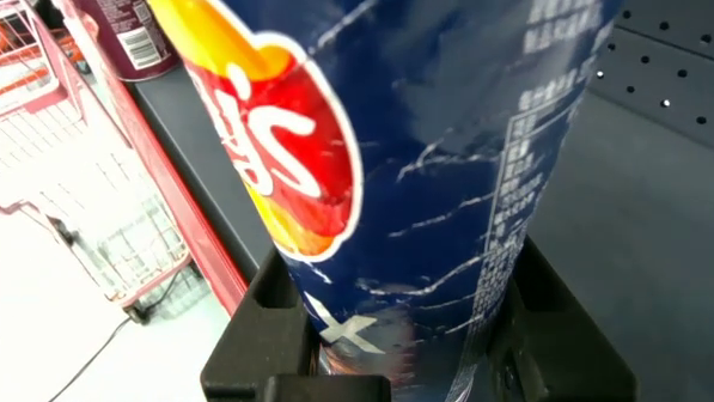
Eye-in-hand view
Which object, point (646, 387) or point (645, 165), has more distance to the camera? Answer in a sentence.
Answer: Point (645, 165) is the more distant one.
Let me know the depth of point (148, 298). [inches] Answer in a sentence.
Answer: I'd say 47.6 inches.
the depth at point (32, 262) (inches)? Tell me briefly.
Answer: About 53.1 inches.
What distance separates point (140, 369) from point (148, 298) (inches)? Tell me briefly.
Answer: Roughly 8.3 inches.
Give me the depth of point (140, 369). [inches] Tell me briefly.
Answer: Roughly 42.4 inches.
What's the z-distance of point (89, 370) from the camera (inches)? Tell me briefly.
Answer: Close to 43.4 inches.
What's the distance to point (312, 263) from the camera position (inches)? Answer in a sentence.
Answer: The camera is 2.5 inches from point (312, 263).
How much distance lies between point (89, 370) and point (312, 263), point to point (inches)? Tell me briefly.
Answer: Approximately 53.0 inches.
